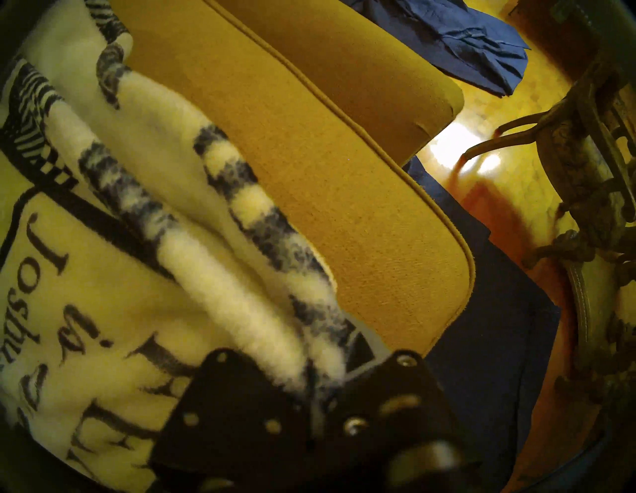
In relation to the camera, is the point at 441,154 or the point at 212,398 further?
the point at 441,154

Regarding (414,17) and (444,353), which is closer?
(444,353)

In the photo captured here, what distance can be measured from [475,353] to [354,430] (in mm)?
1086

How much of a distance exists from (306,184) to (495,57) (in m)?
1.99

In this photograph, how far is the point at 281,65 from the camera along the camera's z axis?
21.3 centimetres

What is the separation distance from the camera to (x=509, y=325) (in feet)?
2.95

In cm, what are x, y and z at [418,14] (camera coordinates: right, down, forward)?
(62.8, -137.2, 116.6)

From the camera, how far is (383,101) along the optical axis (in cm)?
27.5

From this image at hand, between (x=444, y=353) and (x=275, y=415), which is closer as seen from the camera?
(x=275, y=415)

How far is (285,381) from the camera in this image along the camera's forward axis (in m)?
0.07

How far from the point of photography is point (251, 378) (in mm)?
70

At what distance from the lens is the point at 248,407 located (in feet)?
0.20

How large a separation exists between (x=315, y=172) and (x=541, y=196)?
1547 mm

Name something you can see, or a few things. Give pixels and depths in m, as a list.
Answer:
- dark blue cloth [481,361]: 0.853 m

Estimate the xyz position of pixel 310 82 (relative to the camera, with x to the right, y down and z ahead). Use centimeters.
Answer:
(-0.3, -15.6, 21.9)

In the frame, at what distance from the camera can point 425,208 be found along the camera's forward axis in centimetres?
21.8

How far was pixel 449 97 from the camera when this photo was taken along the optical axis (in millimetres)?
266

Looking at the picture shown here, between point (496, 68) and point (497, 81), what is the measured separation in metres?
0.10
